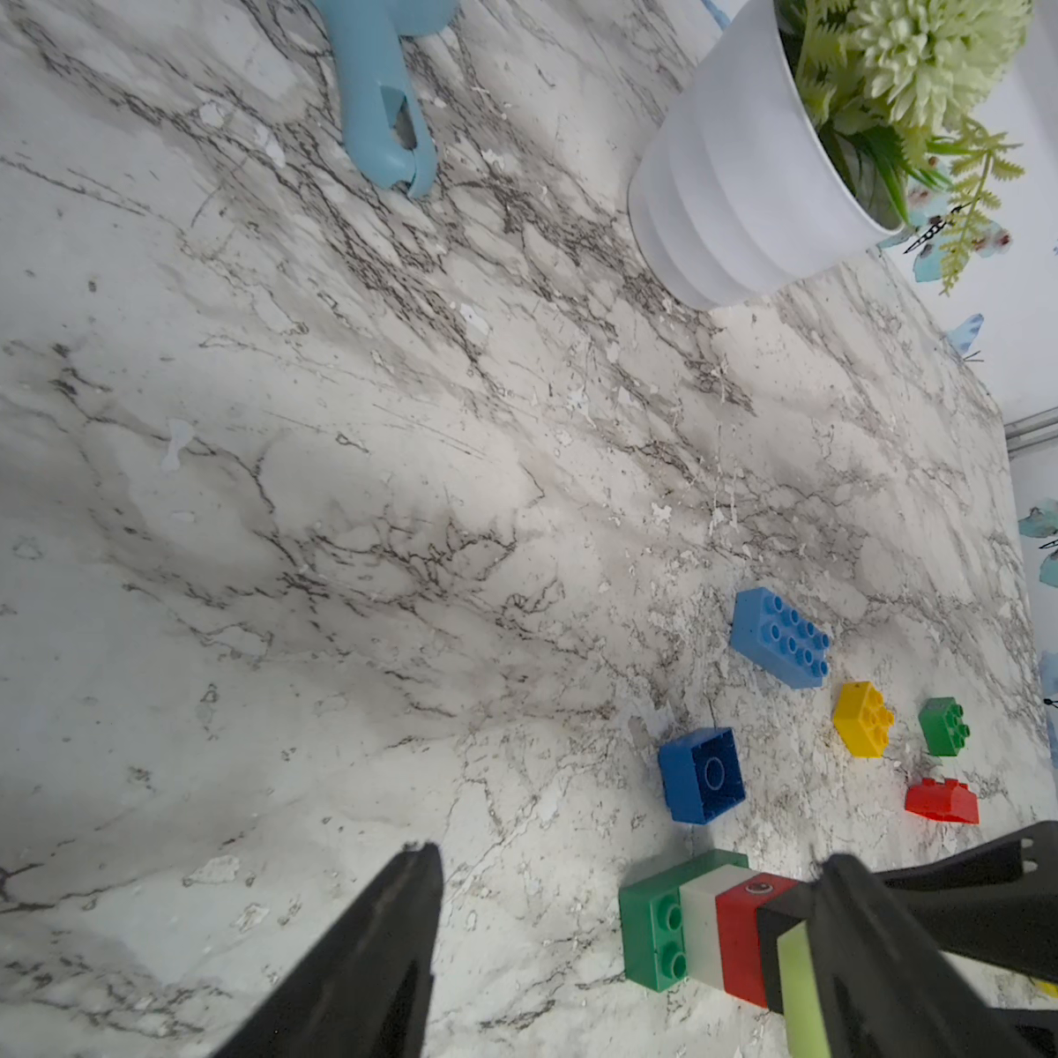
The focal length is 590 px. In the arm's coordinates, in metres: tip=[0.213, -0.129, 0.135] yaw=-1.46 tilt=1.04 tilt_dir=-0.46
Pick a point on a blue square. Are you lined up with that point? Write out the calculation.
Blue square: at (696, 758)
Going straight down, the gripper lands at: (341, 822)
Offset right in the image ≈ 0.148 m
Offset up in the image ≈ 0.018 m
Image right, in the arm's axes = (cos(yaw), sin(yaw)) = (cos(-1.46), sin(-1.46)) = (0.111, -0.994)
Image up, in the arm's axes = (-sin(yaw), cos(yaw)) = (0.994, 0.111)
Move = offset right × image right + offset up × image up = 0.148 × (0.111, -0.994) + 0.018 × (0.994, 0.111) = (0.034, -0.145) m
Target = tip + move = (0.213, -0.129) + (0.034, -0.145) = (0.247, -0.274) m
Distance to move = √(0.034² + (-0.145)²) = 0.149 m
Lined up (within 0.02 m)? 0.149 ≥ 0.02, so no
